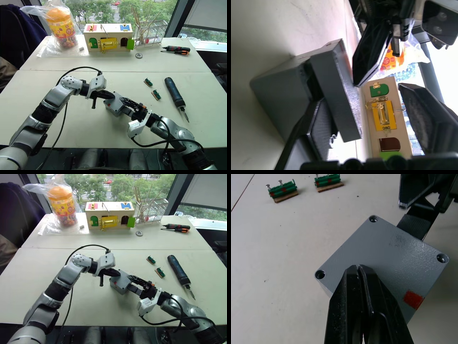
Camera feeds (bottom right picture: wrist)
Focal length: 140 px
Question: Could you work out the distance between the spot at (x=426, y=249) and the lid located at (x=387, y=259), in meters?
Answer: 0.032 meters.

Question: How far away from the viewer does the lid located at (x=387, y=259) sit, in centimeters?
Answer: 11.0 centimeters.

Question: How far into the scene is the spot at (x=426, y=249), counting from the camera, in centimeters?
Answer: 10.9 centimeters.

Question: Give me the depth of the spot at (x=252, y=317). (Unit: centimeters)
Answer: 14.6 centimeters.

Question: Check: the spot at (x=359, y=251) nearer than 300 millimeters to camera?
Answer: Yes.

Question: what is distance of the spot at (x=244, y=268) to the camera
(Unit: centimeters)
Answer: 17.8 centimeters.

